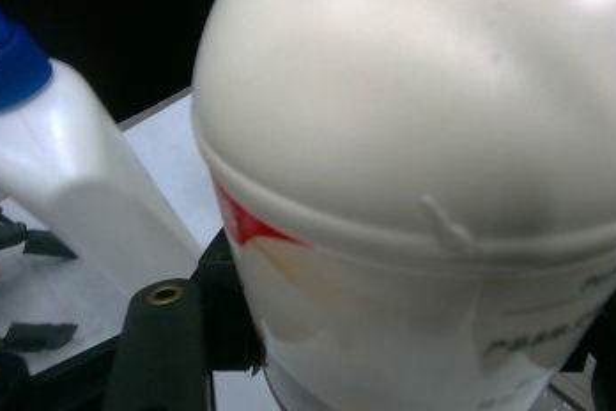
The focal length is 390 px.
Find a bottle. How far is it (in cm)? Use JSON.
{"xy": [52, 151], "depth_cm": 14.5}
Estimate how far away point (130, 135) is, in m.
0.439
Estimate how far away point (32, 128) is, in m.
0.144
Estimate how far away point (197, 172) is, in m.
0.396
